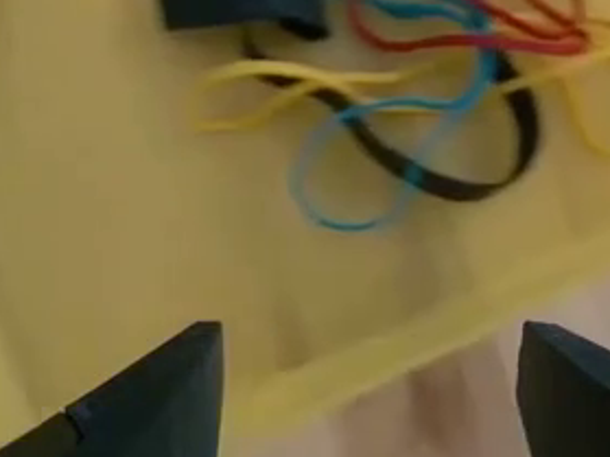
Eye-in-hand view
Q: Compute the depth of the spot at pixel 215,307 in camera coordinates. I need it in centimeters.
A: 20.7
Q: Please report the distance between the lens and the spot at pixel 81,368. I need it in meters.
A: 0.200
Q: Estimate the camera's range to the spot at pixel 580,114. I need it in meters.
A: 0.230
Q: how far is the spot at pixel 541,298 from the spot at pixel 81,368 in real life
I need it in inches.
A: 5.4
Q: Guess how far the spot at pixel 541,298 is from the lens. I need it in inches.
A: 8.5
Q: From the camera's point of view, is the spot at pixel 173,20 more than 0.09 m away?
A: Yes.
